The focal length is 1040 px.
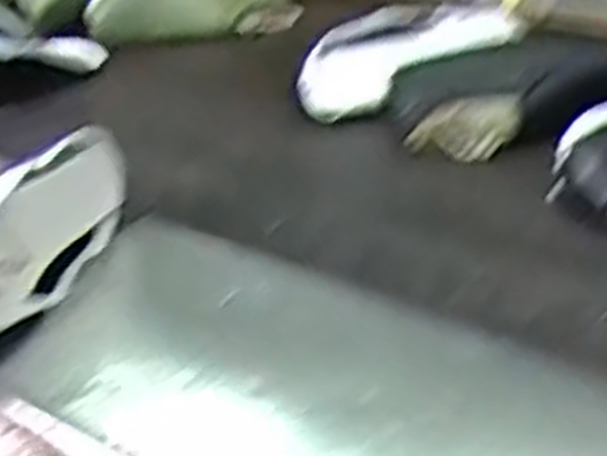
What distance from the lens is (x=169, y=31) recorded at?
4.282ft

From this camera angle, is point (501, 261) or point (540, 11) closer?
point (501, 261)

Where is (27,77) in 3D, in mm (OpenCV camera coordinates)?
(-317, -173, 1205)

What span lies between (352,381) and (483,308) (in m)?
0.175

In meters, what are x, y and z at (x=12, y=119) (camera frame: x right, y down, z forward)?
(-0.345, -0.129, 1.241)

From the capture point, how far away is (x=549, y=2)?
1.349 metres

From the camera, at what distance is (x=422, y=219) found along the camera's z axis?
0.916m

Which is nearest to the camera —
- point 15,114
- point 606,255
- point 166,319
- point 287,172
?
point 166,319

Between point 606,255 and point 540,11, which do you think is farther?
point 540,11

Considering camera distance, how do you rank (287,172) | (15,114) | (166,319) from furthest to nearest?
(15,114), (287,172), (166,319)

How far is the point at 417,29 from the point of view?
1.113 meters

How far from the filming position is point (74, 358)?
738 millimetres

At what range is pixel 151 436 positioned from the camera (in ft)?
2.104

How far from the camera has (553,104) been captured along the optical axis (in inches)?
40.13

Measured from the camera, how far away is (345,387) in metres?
0.655

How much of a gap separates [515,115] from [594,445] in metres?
0.495

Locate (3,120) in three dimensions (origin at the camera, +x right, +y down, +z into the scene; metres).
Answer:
(-0.355, -0.127, 1.239)

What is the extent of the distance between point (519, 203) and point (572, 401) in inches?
12.85

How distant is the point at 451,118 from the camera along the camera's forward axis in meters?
1.021

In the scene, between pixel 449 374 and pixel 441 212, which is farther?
pixel 441 212

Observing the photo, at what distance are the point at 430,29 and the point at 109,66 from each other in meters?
0.405

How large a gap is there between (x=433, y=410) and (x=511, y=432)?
0.168ft

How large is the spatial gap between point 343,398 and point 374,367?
35mm
